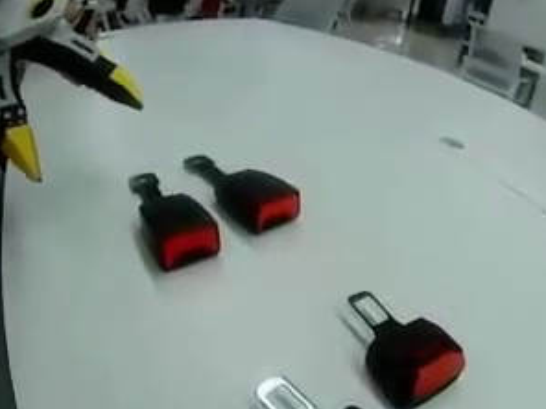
(1) Quick one: the spot at pixel 310,288 nearer the lens than the spot at pixel 82,382?
Solution: Nope.
(2) If I'm looking through this camera, how far away is the spot at pixel 486,209 in m?
Solution: The spot at pixel 486,209 appears at a camera distance of 0.461 meters.
(3) Tell which is farther away: the spot at pixel 369,34 or the spot at pixel 262,91.
Solution: Of the spot at pixel 369,34 and the spot at pixel 262,91, the one with the larger depth is the spot at pixel 369,34.
(4) Determine whether the spot at pixel 255,102 is positioned at a distance of less than 0.54 meters from the camera.
Solution: Nope.
(5) depth of the spot at pixel 421,24
Measure in m.
Solution: Looking through the camera, the spot at pixel 421,24 is about 4.694 meters away.
